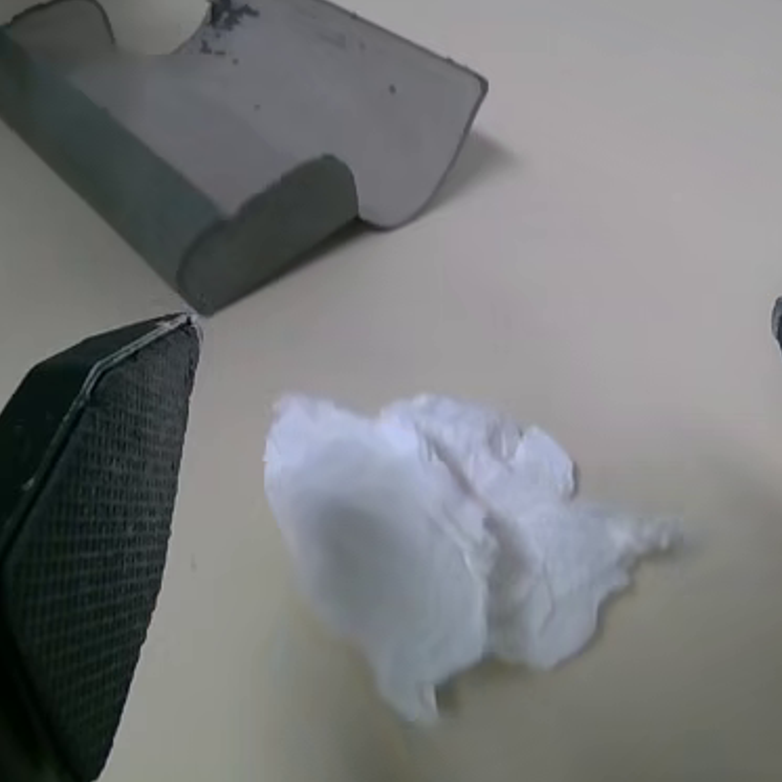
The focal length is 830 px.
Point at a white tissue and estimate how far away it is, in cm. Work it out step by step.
Location: (445, 546)
Edges: (282, 403), (576, 653)
Apparent size = √((576 − 282)² + (653 − 403)²) = 386 px
Real size ≈ 7.4 cm
Depth = focal length × real size / apparent size = 830 × 7.4 / 386 = 15.9 cm
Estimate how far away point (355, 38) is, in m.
0.318
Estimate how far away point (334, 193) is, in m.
0.240
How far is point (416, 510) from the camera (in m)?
0.152
